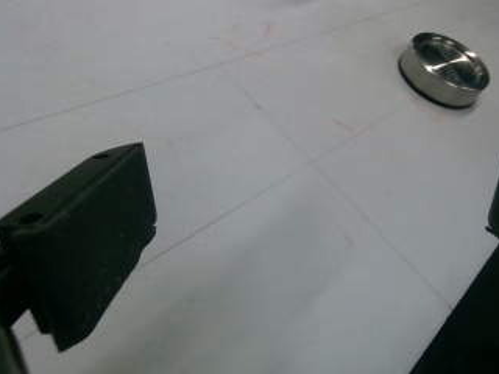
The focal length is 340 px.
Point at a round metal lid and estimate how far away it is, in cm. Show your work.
Pixel: (445, 69)
Edges: (408, 46), (478, 95)
Apparent size = √((478 − 408)² + (95 − 46)²) = 85 px
Real size ≈ 6.6 cm
Depth = focal length × real size ÷ apparent size = 340 × 6.6 ÷ 85 = 26.4 cm
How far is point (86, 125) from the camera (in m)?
0.167
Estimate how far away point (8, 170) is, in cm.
14.4
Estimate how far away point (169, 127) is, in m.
0.180
